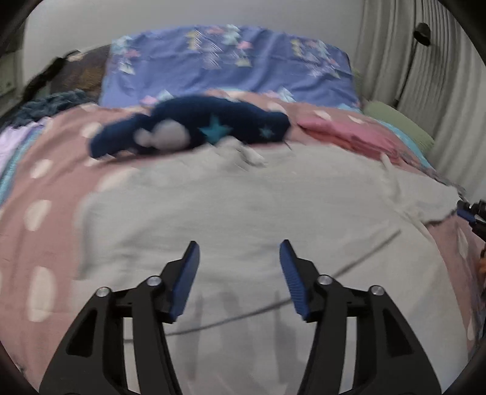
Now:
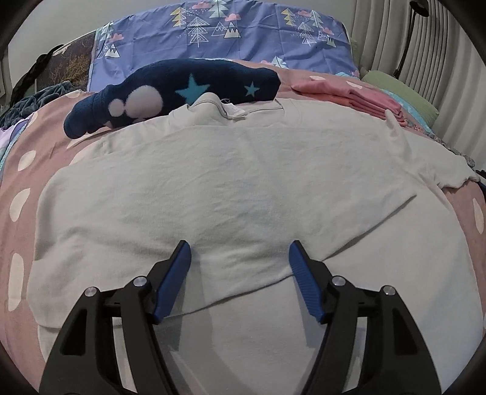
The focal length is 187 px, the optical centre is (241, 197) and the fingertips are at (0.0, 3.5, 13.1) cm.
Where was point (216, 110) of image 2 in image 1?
[239, 156]
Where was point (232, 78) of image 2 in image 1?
[249, 121]
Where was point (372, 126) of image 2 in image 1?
[368, 170]
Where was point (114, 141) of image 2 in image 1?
[147, 175]
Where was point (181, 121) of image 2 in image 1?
[211, 165]
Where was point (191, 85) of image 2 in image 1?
[213, 125]
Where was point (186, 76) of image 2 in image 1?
[208, 114]
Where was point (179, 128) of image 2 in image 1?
[209, 170]
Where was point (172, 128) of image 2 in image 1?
[203, 170]
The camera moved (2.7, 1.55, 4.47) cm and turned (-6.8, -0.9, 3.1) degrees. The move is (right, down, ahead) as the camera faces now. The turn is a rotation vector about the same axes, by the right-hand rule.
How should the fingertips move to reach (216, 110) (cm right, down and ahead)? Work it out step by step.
Match in image 1: (239, 156)
Lens distortion: too large to triangulate
Depth by eye ≈ 19.3 cm
Right of the camera ≈ -2.9 cm
Down from the camera ≈ -9.8 cm
From the fingertips = (right, down, depth) − fingertips = (-2.9, -9.8, 19.3) − (0.0, 3.5, 13.1) = (-2.9, -13.3, 6.2) cm
Would the fingertips close on that exact spot? no
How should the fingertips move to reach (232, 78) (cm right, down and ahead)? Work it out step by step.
Match in image 1: (249, 121)
Lens distortion: too large to triangulate
Depth by eye ≈ 25.4 cm
Right of the camera ≈ -1.5 cm
Down from the camera ≈ -19.0 cm
From the fingertips = (right, down, depth) − fingertips = (-1.5, -19.0, 25.4) − (0.0, 3.5, 13.1) = (-1.5, -22.5, 12.3) cm
Would the fingertips close on that exact spot? no
